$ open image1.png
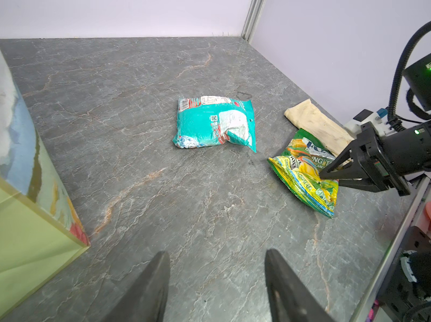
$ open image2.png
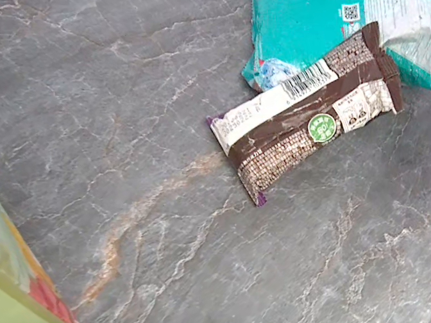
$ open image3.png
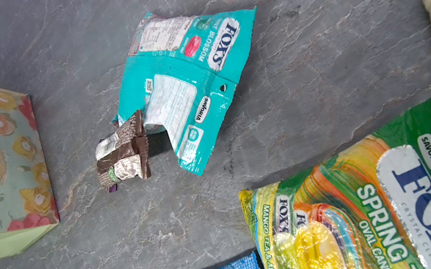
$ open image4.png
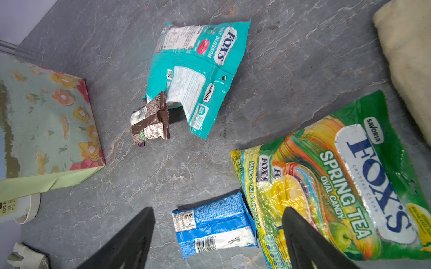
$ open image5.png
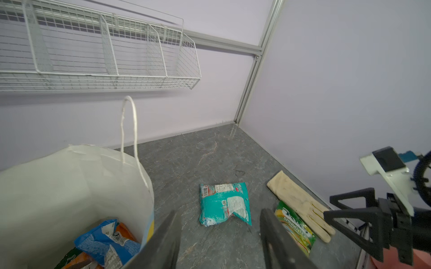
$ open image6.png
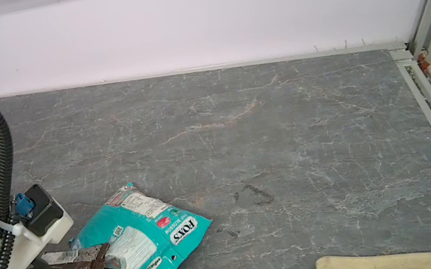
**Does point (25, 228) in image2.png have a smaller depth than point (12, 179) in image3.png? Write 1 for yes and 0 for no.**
1

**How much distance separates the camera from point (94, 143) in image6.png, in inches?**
23.3 inches

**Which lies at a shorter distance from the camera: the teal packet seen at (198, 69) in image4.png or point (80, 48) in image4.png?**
The teal packet seen at (198, 69) in image4.png

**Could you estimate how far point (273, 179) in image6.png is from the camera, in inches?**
20.1 inches

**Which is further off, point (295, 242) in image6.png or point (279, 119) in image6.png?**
Point (279, 119) in image6.png

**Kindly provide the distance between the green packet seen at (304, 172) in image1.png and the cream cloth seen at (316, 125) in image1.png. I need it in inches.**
8.0 inches

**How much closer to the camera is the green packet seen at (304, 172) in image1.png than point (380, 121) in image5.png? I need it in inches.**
7.2 inches

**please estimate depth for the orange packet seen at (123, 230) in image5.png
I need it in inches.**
11.5 inches

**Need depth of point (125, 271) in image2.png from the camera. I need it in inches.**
9.7 inches

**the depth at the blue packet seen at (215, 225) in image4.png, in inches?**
7.7 inches

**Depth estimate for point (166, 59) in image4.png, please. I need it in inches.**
8.0 inches

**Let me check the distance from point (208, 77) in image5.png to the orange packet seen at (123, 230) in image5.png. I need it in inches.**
23.1 inches

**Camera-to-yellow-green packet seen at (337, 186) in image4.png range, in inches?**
5.2 inches

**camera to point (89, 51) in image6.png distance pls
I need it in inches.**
28.0 inches

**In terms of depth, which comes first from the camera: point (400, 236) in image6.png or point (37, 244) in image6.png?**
Point (37, 244) in image6.png

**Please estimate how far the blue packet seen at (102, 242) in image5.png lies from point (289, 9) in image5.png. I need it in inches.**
36.6 inches

